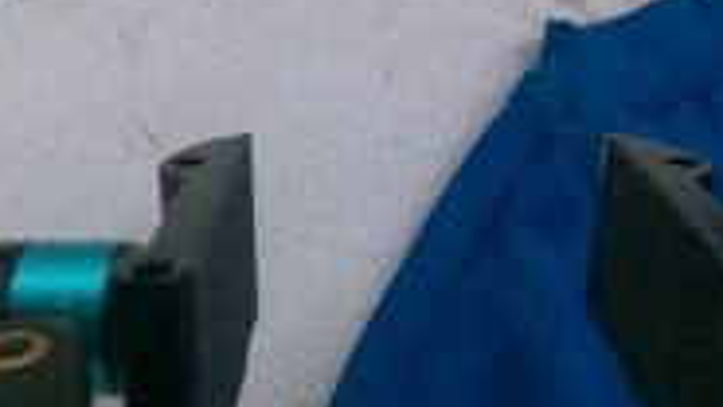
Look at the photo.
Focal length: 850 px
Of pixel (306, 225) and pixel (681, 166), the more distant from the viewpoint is pixel (306, 225).
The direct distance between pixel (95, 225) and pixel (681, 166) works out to 8.7 cm.
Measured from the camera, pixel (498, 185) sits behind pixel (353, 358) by 2.1 cm.
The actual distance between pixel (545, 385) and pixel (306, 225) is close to 4.6 cm.
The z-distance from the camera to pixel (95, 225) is 13.3 cm.
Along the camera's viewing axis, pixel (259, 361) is 12.8 cm out.
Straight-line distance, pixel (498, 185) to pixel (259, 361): 5.2 cm.
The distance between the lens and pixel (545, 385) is 13.3 cm.
